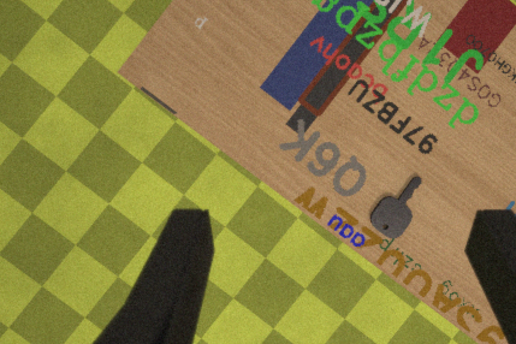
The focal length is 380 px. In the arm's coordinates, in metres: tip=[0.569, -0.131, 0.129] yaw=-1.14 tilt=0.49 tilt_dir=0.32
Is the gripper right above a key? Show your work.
Key: pixel (395, 212)
Spot straight below the gripper: (298, 147)
Error right in the picture ≈ 0.066 m
Error up in the picture ≈ -0.045 m
Picture right, in the arm's axes = (cos(yaw), sin(yaw)) = (cos(-1.14), sin(-1.14)) = (0.418, -0.909)
Picture up, in the arm's axes = (-sin(yaw), cos(yaw)) = (0.909, 0.418)
Move = error right × picture right + error up × picture up = 0.066 × (0.418, -0.909) + (-0.045) × (0.909, 0.418) = (-0.013, -0.079) m
Target = tip + move = (0.569, -0.131) + (-0.013, -0.079) = (0.556, -0.210) m
Length of the move = √((-0.013)² + (-0.079)²) = 0.080 m
Lined up (within 0.02 m)? 0.080 ≥ 0.02, so no
